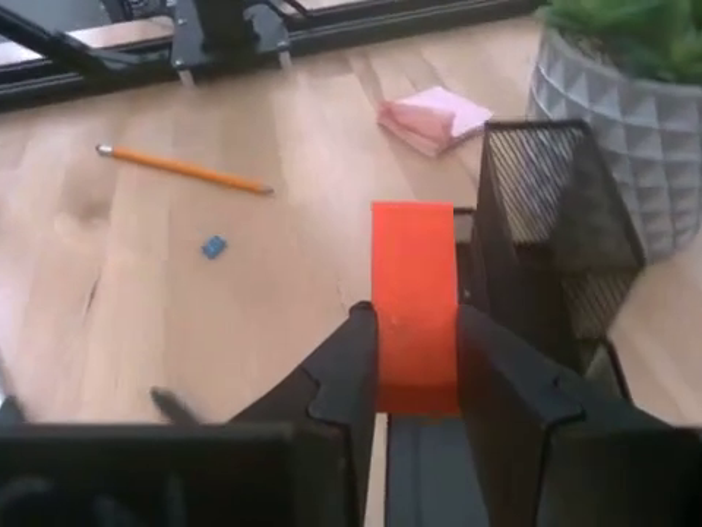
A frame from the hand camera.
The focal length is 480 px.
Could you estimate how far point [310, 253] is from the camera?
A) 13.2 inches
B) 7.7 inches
A
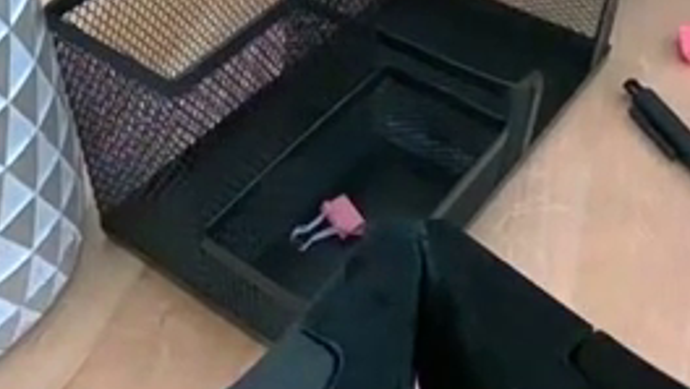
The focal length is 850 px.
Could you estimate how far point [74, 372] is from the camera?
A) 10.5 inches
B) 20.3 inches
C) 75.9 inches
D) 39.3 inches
A
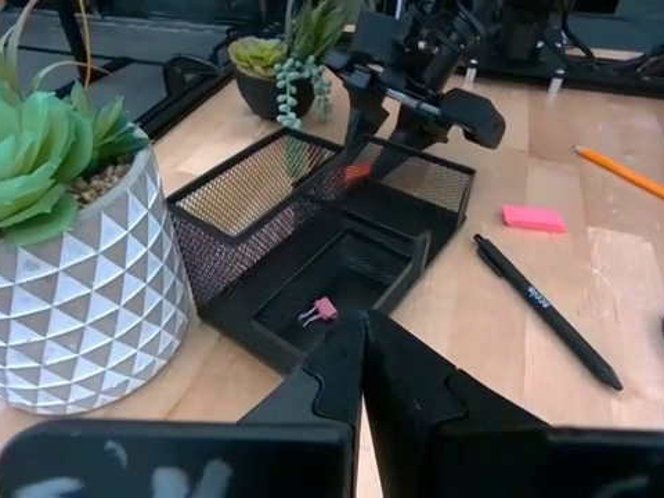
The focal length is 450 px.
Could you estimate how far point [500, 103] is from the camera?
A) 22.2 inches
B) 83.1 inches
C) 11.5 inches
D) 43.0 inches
A
